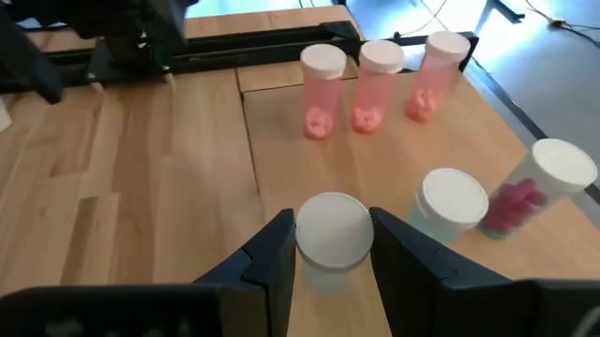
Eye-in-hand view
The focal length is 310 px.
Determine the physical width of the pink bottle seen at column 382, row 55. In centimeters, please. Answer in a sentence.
From the image, the width of the pink bottle seen at column 382, row 55 is estimated at 2.4 cm.
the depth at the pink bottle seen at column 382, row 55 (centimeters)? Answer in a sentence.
Relative to the camera, the pink bottle seen at column 382, row 55 sits at a depth of 18.0 cm.
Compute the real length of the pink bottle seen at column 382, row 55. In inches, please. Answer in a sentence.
The actual length of the pink bottle seen at column 382, row 55 is close to 2.5 in.
